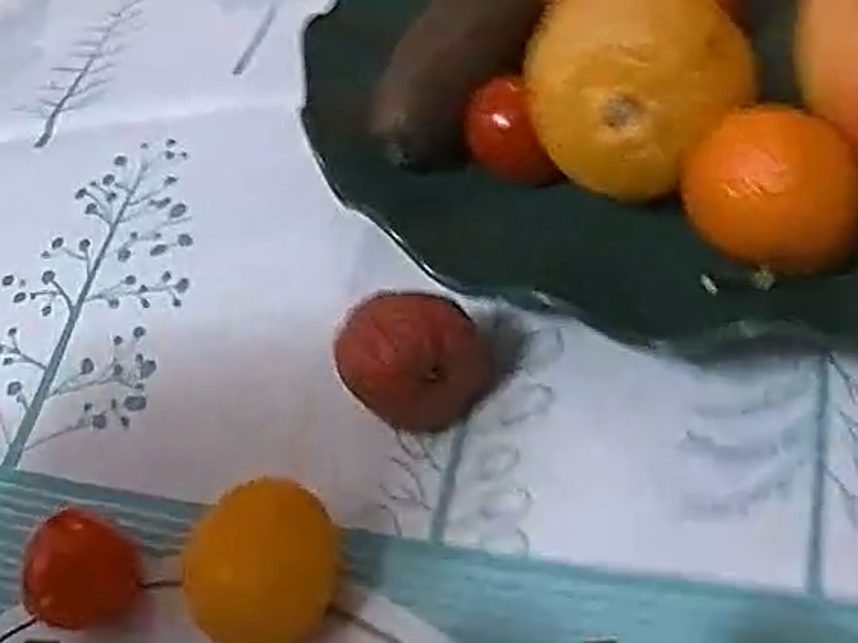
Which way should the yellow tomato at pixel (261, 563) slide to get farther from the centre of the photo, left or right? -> left
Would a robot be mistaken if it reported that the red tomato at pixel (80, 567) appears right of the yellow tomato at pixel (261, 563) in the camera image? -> yes
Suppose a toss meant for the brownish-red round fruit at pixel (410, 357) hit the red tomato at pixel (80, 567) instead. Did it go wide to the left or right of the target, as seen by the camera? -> left
